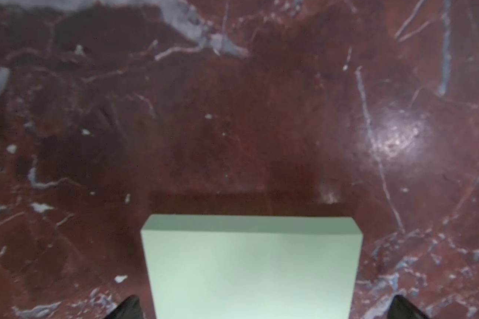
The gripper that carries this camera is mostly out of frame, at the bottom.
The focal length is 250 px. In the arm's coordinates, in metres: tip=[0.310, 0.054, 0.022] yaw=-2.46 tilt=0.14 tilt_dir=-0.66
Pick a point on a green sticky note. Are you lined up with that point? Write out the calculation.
Green sticky note: at (253, 281)
Going straight down, the gripper lands at: (265, 301)
Gap right in the picture ≈ -0.004 m
Gap up in the picture ≈ 0.009 m
Picture right, in the arm's axes = (cos(yaw), sin(yaw)) = (cos(-2.46), sin(-2.46)) = (-0.777, -0.630)
Picture up, in the arm's axes = (-sin(yaw), cos(yaw)) = (0.630, -0.777)
Move = gap right · picture right + gap up · picture up = -0.004 · (-0.777, -0.630) + 0.009 · (0.630, -0.777) = (0.009, -0.004) m
Target = tip + move = (0.310, 0.054) + (0.009, -0.004) = (0.319, 0.050) m
Distance to move = √(0.009² + (-0.004)²) = 0.010 m
Lined up (within 0.02 m)? 0.010 < 0.02, so yes
